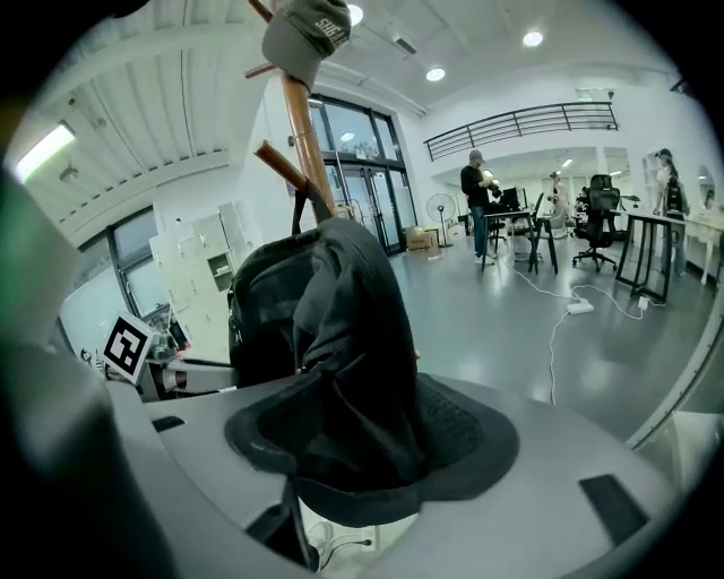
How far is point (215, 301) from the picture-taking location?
5.440ft

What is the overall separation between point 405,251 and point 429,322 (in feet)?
12.495

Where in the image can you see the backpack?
(318, 316)

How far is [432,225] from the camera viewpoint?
4837mm

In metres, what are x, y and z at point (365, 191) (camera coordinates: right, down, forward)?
(0.038, -2.428, 3.832)

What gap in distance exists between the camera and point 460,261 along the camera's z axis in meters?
2.738

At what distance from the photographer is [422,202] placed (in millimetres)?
4768

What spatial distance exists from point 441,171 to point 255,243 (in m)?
5.836

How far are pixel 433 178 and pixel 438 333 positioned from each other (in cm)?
596.1

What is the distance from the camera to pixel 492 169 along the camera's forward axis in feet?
12.887

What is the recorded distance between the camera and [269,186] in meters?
2.230

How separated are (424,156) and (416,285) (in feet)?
17.145

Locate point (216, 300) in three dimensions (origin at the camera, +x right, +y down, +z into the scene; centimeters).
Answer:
(-176.9, 11.4, 166.8)

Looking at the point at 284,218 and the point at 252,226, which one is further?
the point at 284,218

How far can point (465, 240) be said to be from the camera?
4.649m

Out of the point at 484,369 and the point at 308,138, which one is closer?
the point at 308,138

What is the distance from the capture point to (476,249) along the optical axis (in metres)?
2.240

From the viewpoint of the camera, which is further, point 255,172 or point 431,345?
point 255,172
